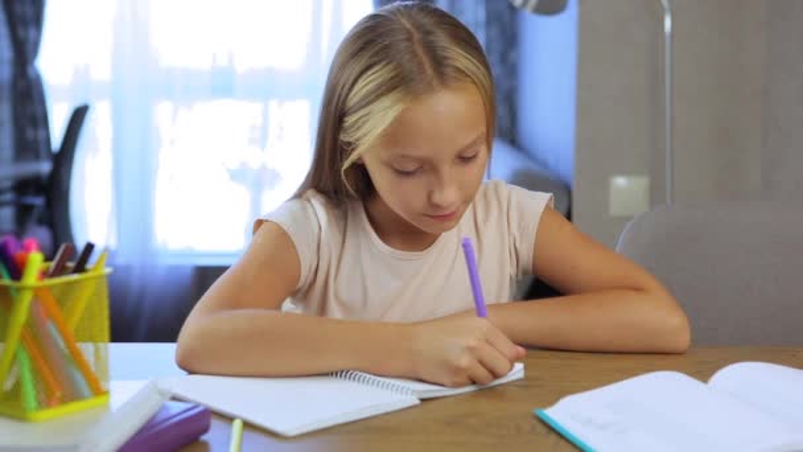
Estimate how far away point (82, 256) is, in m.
0.770
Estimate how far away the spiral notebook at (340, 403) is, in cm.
89.7
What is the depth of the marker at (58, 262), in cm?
75.8
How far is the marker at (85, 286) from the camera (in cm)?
76.2
